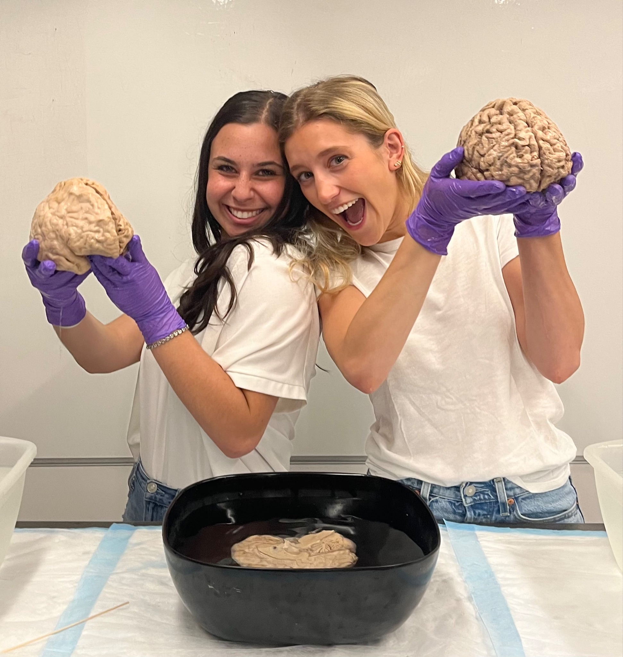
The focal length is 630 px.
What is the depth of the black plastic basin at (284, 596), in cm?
79.2
